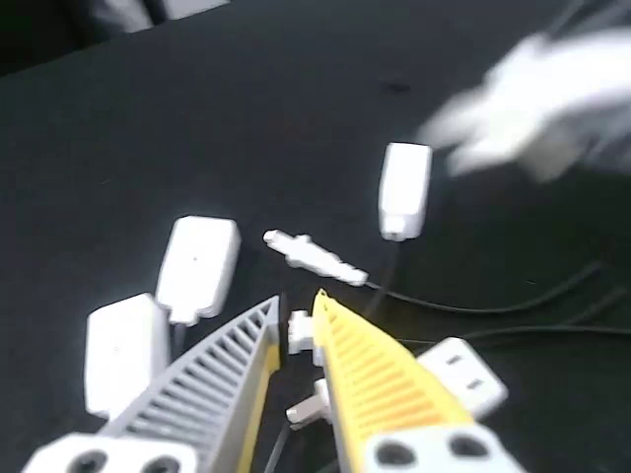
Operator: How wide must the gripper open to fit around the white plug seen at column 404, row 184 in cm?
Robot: About 2.5 cm across.
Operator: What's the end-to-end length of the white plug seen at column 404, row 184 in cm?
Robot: It comes to about 5.9 cm.
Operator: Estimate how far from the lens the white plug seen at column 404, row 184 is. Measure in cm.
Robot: About 24.9 cm.
